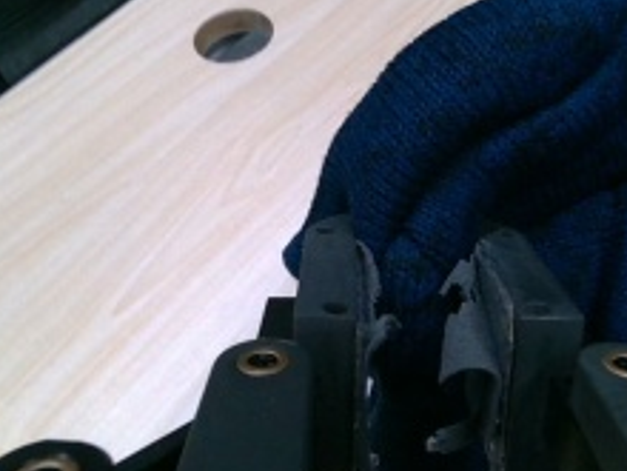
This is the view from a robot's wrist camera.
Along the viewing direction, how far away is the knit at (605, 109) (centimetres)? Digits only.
8.9
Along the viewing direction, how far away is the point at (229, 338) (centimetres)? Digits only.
27.8
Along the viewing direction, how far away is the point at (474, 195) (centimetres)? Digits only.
9.1
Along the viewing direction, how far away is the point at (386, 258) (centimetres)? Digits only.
9.5
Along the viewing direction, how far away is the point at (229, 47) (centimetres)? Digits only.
39.7
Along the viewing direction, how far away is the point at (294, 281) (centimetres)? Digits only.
28.8
